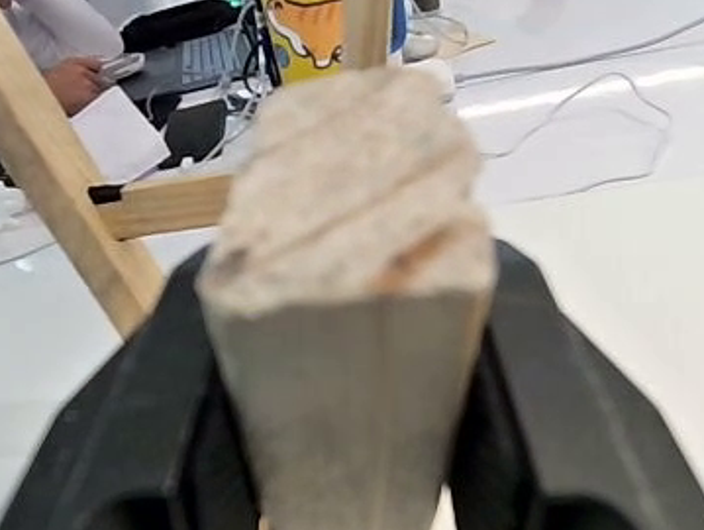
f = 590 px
In this photo, does the point at (x=620, y=177) lie less than 110 cm from the point the shot was taken from?
Answer: Yes.
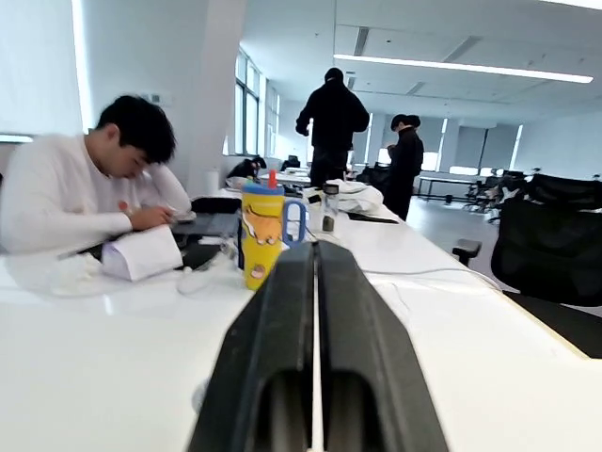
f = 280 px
In this photo, does the point at (x=487, y=369) lie less than 90 cm from the point the shot was taken from?
Answer: Yes.
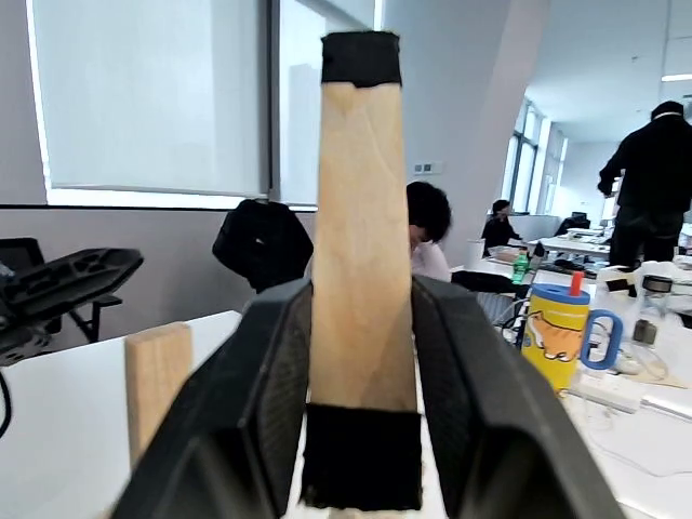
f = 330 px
In this photo, does the point at (x=368, y=292) lie less than 5 cm from the point the shot was taken from?
Answer: No.
